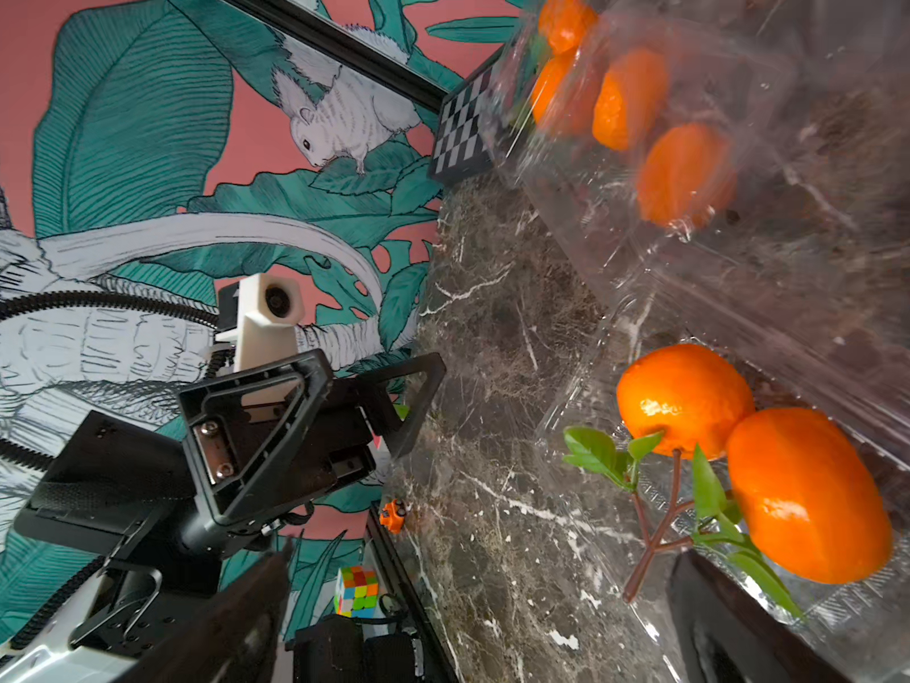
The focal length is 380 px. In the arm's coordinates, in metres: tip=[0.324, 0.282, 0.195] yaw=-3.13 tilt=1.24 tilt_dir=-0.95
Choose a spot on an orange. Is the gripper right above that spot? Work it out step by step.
Orange: at (806, 494)
Where the gripper would land: (758, 559)
Error right in the picture ~ 0.027 m
Error up in the picture ~ 0.022 m
Picture right, in the arm's axes = (cos(yaw), sin(yaw)) = (cos(-3.13), sin(-3.13)) = (-1.000, -0.012)
Picture up, in the arm's axes = (-sin(yaw), cos(yaw)) = (0.012, -1.000)
Move = error right * picture right + error up * picture up = 0.027 * (-1.000, -0.012) + 0.022 * (0.012, -1.000) = (-0.027, -0.022) m
New position = tip + move = (0.324, 0.282) + (-0.027, -0.022) = (0.297, 0.260) m
Distance to move = sqrt((-0.027)**2 + (-0.022)**2) = 0.035 m
Lined up (within 0.02 m)? 0.035 >= 0.02, so no
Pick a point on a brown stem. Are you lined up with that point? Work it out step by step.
Brown stem: at (636, 581)
Where the gripper would land: (758, 559)
Error right in the picture ~ -0.094 m
Error up in the picture ~ -0.016 m
Picture right, in the arm's axes = (cos(yaw), sin(yaw)) = (cos(-3.13), sin(-3.13)) = (-1.000, -0.012)
Picture up, in the arm's axes = (-sin(yaw), cos(yaw)) = (0.012, -1.000)
Move = error right * picture right + error up * picture up = -0.094 * (-1.000, -0.012) + (-0.016) * (0.012, -1.000) = (0.094, 0.017) m
New position = tip + move = (0.324, 0.282) + (0.094, 0.017) = (0.418, 0.299) m
Distance to move = sqrt(0.094**2 + 0.017**2) = 0.096 m
Lined up (within 0.02 m)? 0.096 >= 0.02, so no
